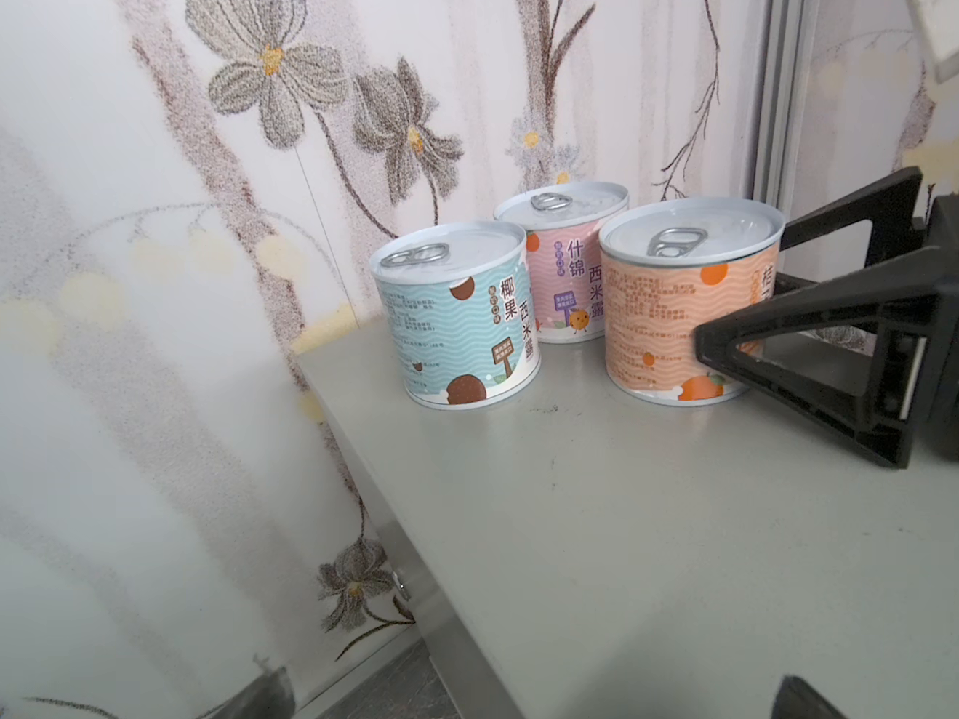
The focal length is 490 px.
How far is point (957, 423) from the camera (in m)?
0.16
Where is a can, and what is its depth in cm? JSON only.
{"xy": [688, 251], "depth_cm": 18.7}
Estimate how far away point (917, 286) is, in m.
0.14
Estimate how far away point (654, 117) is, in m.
0.57
